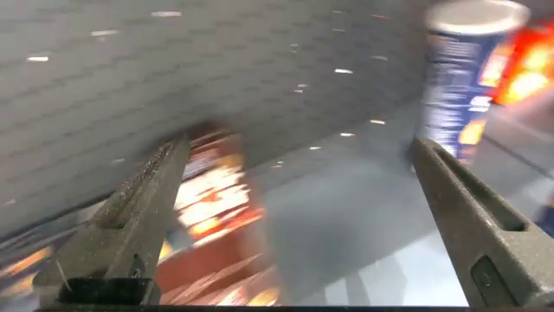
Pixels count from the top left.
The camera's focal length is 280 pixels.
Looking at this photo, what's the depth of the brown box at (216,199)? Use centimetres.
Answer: Depth: 33.0 cm.
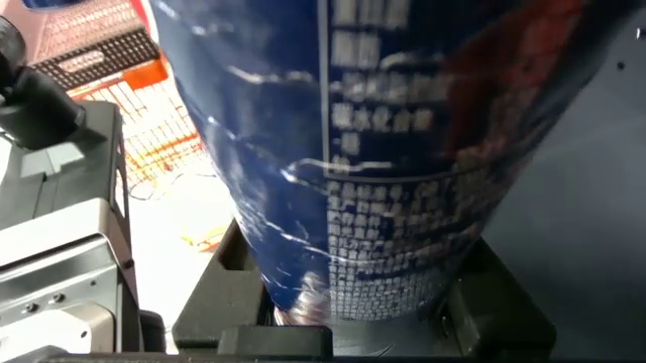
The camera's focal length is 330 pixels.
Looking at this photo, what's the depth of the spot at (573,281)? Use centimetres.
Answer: Depth: 18.6 cm.
